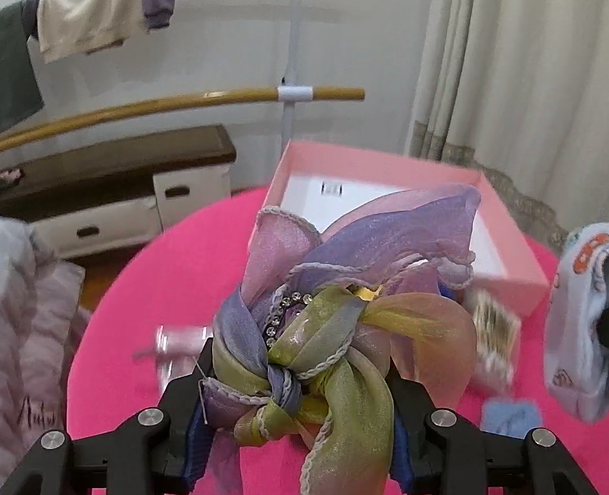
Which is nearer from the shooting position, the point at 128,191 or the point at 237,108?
the point at 128,191

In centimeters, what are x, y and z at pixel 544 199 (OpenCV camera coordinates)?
(96.2, -19.8, 118.2)

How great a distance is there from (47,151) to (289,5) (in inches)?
52.71

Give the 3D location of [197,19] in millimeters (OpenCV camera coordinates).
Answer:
(-453, -1000, 1274)

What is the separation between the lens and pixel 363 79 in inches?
67.79

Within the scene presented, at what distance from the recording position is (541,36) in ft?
3.121

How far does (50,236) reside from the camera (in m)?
1.254

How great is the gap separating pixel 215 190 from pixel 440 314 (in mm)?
1415

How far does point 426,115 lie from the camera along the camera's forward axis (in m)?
1.781

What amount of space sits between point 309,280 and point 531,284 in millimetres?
355

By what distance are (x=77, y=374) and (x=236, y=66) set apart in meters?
1.558

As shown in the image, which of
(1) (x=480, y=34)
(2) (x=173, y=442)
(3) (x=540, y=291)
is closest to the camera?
(2) (x=173, y=442)

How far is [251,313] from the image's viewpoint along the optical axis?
0.332ft

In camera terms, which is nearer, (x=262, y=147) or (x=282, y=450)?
(x=282, y=450)

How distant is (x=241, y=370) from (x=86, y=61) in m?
1.692

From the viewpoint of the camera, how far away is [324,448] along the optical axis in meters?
0.082

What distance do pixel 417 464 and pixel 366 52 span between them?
6.222ft

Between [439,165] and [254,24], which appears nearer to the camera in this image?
[439,165]

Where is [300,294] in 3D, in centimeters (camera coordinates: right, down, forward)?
(-0.1, 1.4, 10.4)

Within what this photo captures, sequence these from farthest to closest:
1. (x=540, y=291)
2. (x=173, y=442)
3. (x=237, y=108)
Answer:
(x=237, y=108) → (x=540, y=291) → (x=173, y=442)

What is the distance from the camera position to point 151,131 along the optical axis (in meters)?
1.523

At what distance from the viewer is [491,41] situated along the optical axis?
1192 mm

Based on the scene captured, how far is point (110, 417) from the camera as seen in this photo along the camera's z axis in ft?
0.807
